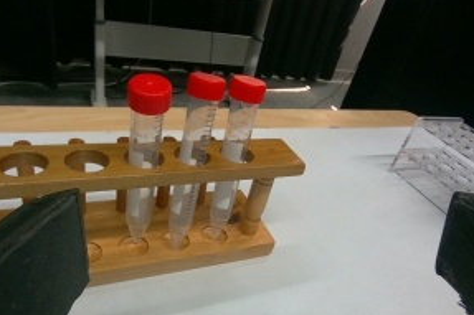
Query: how wide the bright red screw cap located at (149, 86) is?
(A) 2 centimetres
(B) 4 centimetres
(C) 6 centimetres
(D) 3 centimetres
Result: (A)
